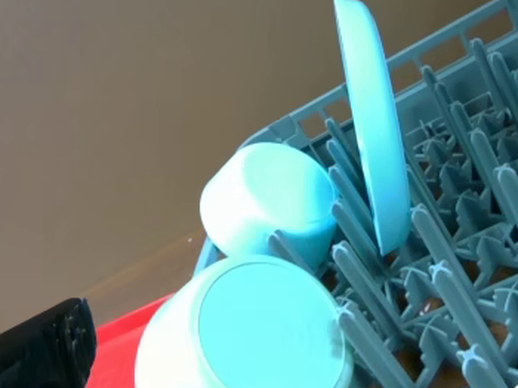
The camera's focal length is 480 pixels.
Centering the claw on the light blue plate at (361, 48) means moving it 2 centimeters right and 1 centimeter up.
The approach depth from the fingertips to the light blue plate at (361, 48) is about 21 centimeters.
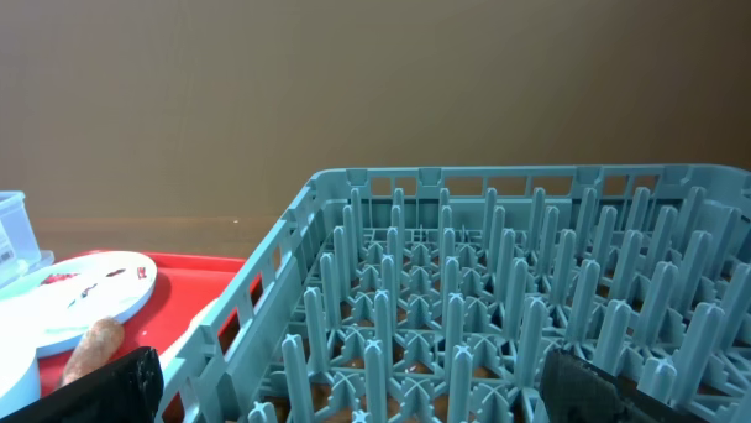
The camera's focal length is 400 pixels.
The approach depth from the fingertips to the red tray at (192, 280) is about 34 centimeters.
